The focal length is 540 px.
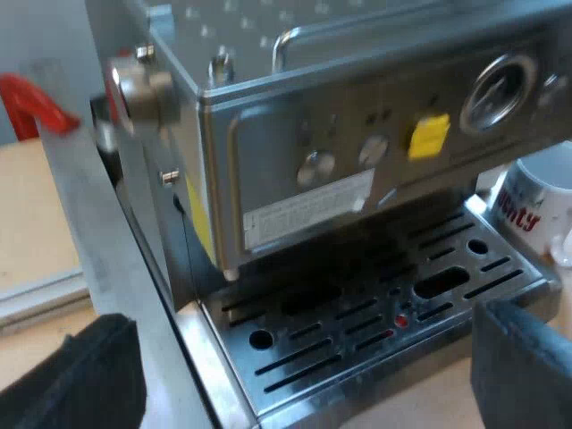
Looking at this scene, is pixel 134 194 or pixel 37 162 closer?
pixel 134 194

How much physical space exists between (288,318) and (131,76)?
0.24 meters

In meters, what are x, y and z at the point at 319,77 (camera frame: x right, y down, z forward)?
(0.010, -0.057, 0.207)

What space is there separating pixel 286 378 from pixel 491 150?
0.708 feet

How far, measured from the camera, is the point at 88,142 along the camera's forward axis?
587 mm

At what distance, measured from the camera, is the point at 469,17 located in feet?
0.78

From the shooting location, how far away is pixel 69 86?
0.65 m

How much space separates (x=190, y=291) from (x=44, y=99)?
1.080 feet

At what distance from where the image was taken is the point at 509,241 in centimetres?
50.3

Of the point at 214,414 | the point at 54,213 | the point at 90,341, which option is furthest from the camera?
the point at 54,213

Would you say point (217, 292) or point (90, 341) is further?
point (217, 292)

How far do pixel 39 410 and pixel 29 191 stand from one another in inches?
22.87

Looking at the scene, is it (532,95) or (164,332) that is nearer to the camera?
(532,95)

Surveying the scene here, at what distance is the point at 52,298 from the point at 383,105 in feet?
1.18

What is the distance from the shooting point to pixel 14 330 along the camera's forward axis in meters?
0.47

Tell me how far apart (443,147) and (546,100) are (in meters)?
0.07

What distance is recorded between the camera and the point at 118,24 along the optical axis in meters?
0.30

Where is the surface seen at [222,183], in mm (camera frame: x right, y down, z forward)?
(-28, -18, 217)

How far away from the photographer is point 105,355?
9.9cm

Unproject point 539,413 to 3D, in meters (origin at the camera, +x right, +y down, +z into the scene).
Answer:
(0.041, 0.031, 0.092)

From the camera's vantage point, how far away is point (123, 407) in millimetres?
108

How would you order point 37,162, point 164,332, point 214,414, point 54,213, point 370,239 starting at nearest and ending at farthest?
point 214,414
point 164,332
point 370,239
point 54,213
point 37,162

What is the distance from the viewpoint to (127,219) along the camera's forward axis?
0.51 m
